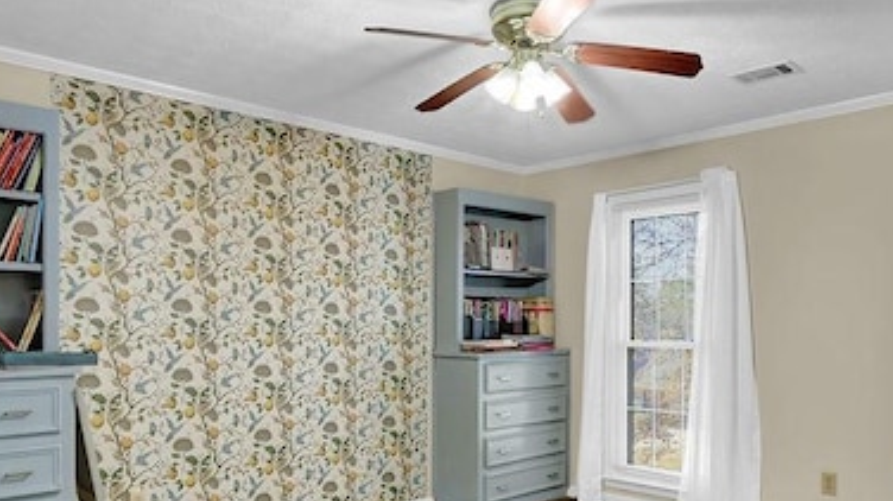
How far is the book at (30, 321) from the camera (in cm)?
322.3
